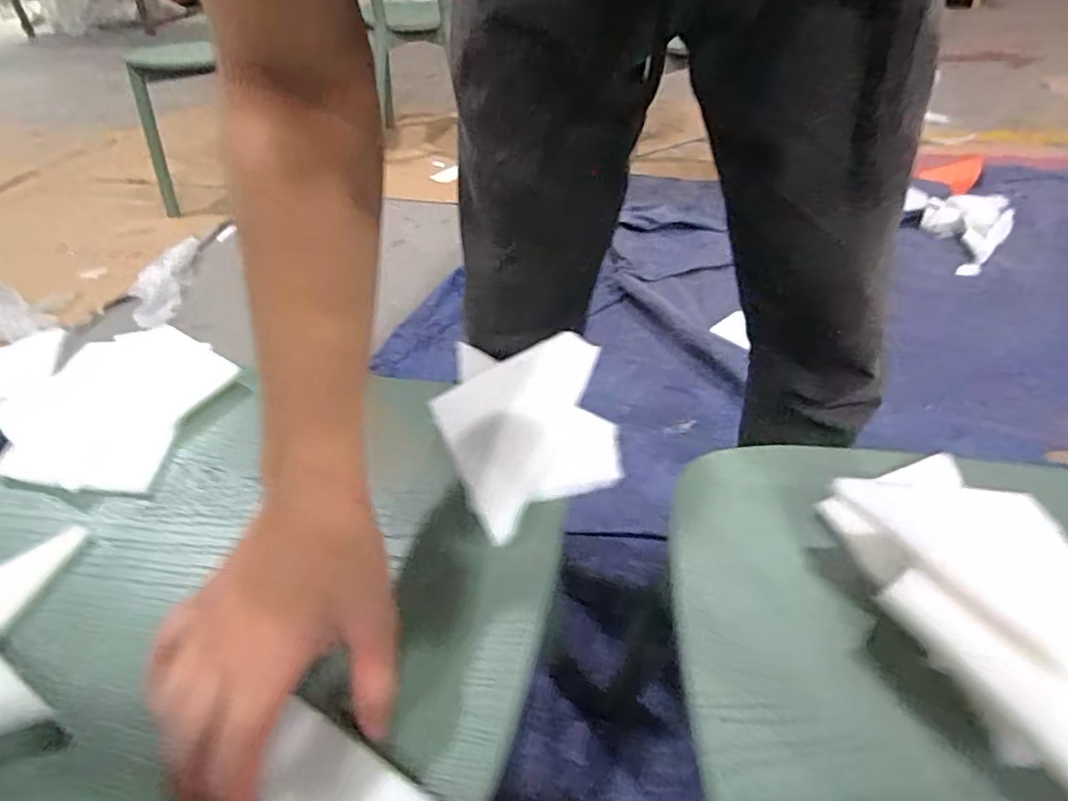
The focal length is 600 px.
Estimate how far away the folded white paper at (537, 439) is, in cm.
45.4
